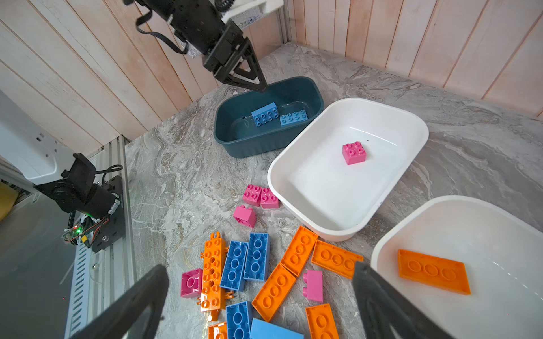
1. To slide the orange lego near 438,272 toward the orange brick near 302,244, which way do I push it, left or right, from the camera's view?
left
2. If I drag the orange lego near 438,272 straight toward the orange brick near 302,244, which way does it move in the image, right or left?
left
